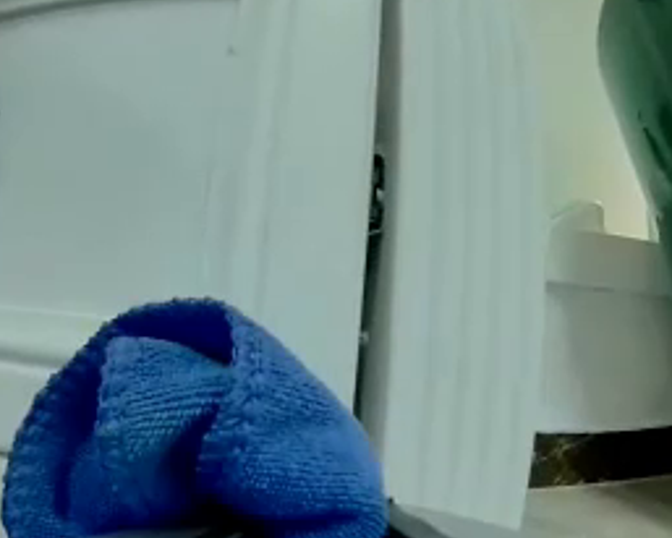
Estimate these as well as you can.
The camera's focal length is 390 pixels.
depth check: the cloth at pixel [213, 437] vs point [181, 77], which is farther point [181, 77]
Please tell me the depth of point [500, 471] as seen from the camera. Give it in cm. 11.1
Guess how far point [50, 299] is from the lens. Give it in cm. 11.3
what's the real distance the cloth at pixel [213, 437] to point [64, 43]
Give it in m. 0.154
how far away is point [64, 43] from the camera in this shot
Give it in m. 0.124
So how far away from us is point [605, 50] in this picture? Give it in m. 0.487
